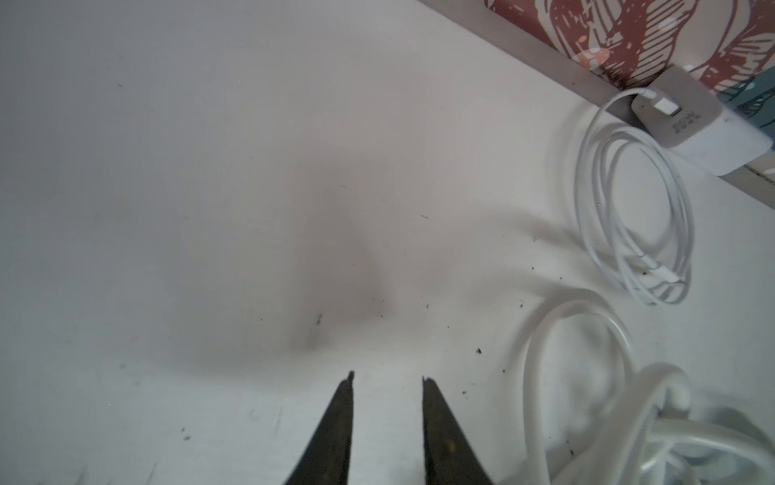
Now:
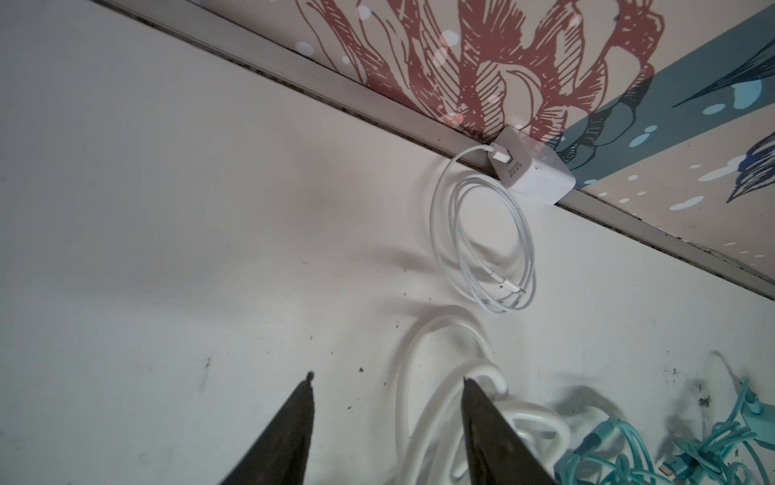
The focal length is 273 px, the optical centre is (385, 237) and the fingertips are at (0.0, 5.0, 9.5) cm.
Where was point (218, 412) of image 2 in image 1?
[328, 376]
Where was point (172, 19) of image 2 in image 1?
out of view
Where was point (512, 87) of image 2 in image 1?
[706, 5]
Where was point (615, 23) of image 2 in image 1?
out of view
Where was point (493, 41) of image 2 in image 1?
out of view
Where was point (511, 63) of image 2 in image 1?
out of view
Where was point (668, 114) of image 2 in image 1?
out of view
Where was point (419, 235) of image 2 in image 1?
[553, 199]
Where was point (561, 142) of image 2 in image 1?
[745, 92]
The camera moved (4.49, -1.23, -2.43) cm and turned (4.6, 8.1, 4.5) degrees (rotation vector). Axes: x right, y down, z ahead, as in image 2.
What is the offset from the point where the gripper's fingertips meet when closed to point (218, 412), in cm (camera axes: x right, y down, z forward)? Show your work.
Same point in image 1: (328, 376)
Lens distortion: small
Corrected for the turn = (328, 376) rotated by (-4.6, -8.1, -4.5) degrees = (296, 417)
Parallax in x = 296 - 218 = 78 px
Pixels from centre = 296 - 385 = -89 px
Depth = (focal length * move right - pixels from centre * move ahead) / parallax = (273 * 4.49 - (-89) * (-2.43)) / 78 = (1225.77 - 216.27) / 78 = 1009.5 / 78 = 12.9 cm
Right of the camera ≈ -8.0 cm
Down from the camera ≈ 7.8 cm
Offset = (right, down, depth) - fingertips = (-8.0, 7.8, 12.9) - (0.0, 5.0, 9.5) = (-8.0, 2.8, 3.4) cm
Would the fingertips close on that exact spot? no
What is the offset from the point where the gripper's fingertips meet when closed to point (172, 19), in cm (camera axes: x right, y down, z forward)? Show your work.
Same point in image 1: out of view, so can't triangulate
Depth ≈ 15.9 cm
Right of the camera ≈ -12.5 cm
Down from the camera ≈ -11.9 cm
Offset = (right, down, depth) - fingertips = (-12.5, -11.9, 15.9) - (0.0, 5.0, 9.5) = (-12.5, -16.9, 6.4) cm
Would the fingertips close on that exact spot? no
